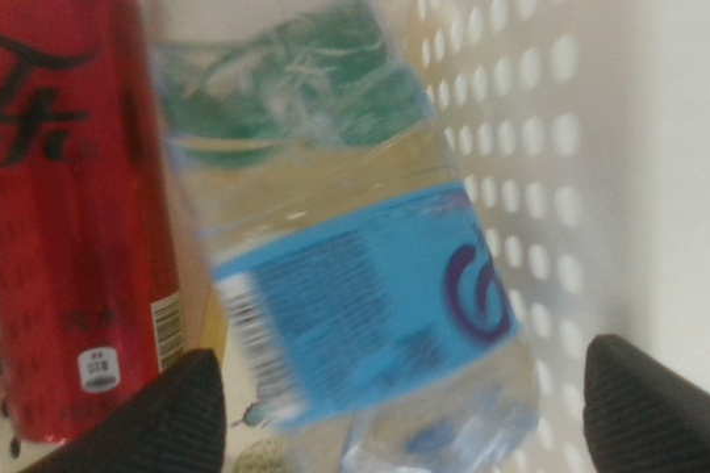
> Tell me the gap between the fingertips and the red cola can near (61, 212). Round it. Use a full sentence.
Distance from the claw tips to the red cola can near (61, 212) is estimated at 11 centimeters.
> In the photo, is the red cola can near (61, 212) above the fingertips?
Yes.
